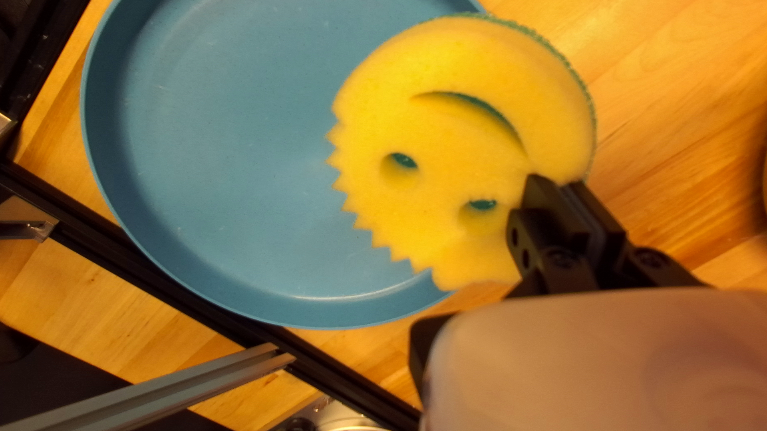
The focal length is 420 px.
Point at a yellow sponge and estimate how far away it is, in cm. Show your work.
Position in the image: (431, 131)
Opposite edges: (389, 248), (524, 32)
Size in the image = √((524 - 389)² + (248 - 32)²) = 255 px
Actual size ≈ 9.1 cm
Depth = focal length · actual size / size in the image = 420 · 9.1 / 255 = 15.0 cm
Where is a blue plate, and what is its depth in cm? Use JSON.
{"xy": [223, 160], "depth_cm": 26.1}
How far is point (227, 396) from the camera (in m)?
0.391
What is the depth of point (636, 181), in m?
0.271
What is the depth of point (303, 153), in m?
0.259
